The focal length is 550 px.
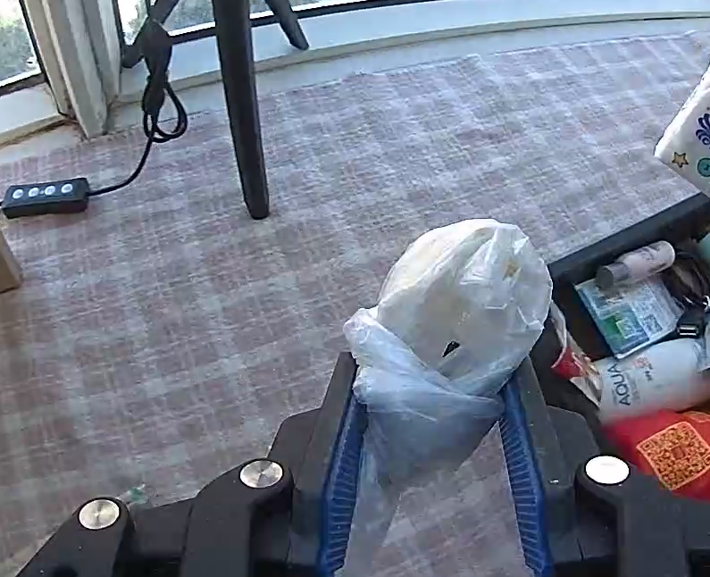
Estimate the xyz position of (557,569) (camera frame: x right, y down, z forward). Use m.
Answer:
(0.026, 0.040, 0.065)

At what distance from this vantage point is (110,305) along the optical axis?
0.313 m

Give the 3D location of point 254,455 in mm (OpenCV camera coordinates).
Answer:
(-55, 90, 281)

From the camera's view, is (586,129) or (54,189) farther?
(586,129)

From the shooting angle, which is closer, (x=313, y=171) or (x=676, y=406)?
(x=676, y=406)

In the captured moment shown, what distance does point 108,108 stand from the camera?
0.375 meters

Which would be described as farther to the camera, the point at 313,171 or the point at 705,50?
the point at 705,50

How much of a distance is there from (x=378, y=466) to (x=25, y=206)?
0.328 m

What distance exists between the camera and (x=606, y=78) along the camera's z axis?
464 millimetres

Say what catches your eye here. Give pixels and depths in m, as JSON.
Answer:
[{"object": "crumpled plastic bag", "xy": [454, 315], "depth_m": 0.099}]

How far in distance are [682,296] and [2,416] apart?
447mm

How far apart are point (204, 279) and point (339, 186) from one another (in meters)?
0.112

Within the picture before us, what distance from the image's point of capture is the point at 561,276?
0.300 metres

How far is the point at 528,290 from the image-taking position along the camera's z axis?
10.3cm

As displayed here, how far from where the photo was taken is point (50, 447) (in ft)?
0.881

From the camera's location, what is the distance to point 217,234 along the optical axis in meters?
0.343

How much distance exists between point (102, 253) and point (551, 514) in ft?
1.061

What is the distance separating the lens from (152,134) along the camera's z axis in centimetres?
30.6
